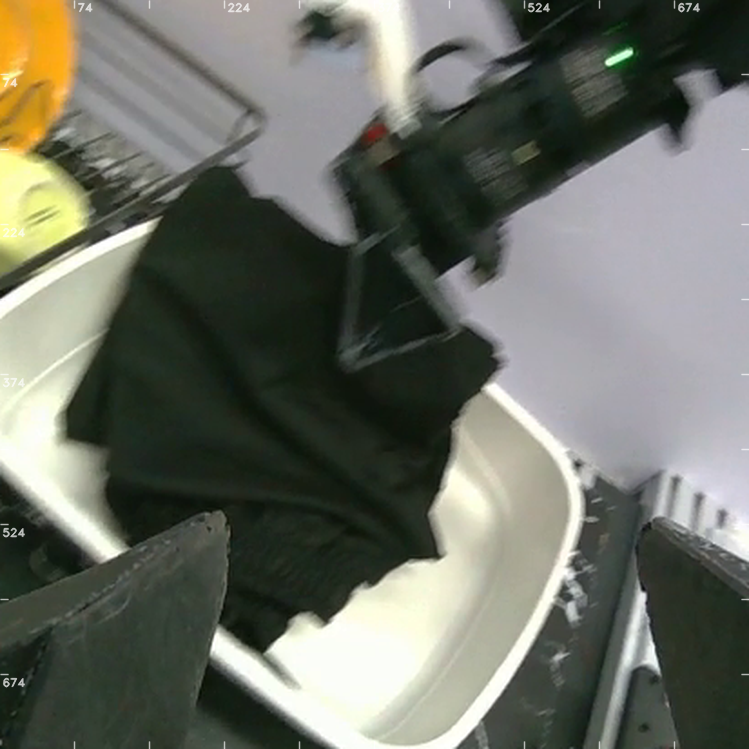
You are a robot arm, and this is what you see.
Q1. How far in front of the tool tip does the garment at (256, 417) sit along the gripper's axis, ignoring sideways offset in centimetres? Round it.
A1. 22 cm

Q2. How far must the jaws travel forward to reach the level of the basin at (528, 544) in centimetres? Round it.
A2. 20 cm

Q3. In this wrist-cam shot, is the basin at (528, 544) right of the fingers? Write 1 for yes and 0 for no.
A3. 1

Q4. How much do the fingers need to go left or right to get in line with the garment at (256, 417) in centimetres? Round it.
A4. 11 cm left

